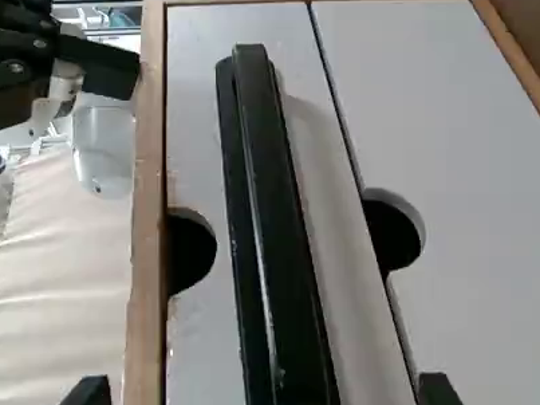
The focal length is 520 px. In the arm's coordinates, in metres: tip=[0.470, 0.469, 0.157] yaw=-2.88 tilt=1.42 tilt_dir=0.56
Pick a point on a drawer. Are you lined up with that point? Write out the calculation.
Drawer: at (257, 219)
Spot straight below the gripper: (329, 368)
Gap right in the picture ≈ -0.029 m
Gap up in the picture ≈ 0.038 m
Picture right, in the arm's axes = (cos(yaw), sin(yaw)) = (cos(-2.88), sin(-2.88)) = (-0.966, -0.259)
Picture up, in the arm's axes = (-sin(yaw), cos(yaw)) = (0.259, -0.966)
Move = gap right · picture right + gap up · picture up = -0.029 · (-0.966, -0.259) + 0.038 · (0.259, -0.966) = (0.038, -0.029) m
Goal = tip + move = (0.470, 0.469) + (0.038, -0.029) = (0.508, 0.440) m
Length of the move = √(0.038² + (-0.029)²) = 0.048 m
Lined up (within 0.02 m)? 0.048 ≥ 0.02, so no
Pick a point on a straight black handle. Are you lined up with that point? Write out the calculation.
Straight black handle: at (280, 274)
Spot straight below the gripper: (329, 368)
Gap right in the picture ≈ -0.011 m
Gap up in the picture ≈ 0.028 m
Picture right, in the arm's axes = (cos(yaw), sin(yaw)) = (cos(-2.88), sin(-2.88)) = (-0.966, -0.259)
Picture up, in the arm's axes = (-sin(yaw), cos(yaw)) = (0.259, -0.966)
Move = gap right · picture right + gap up · picture up = -0.011 · (-0.966, -0.259) + 0.028 · (0.259, -0.966) = (0.018, -0.024) m
Goal = tip + move = (0.470, 0.469) + (0.018, -0.024) = (0.488, 0.445) m
Length of the move = √(0.018² + (-0.024)²) = 0.030 m
Lined up (within 0.02 m)? 0.030 ≥ 0.02, so no
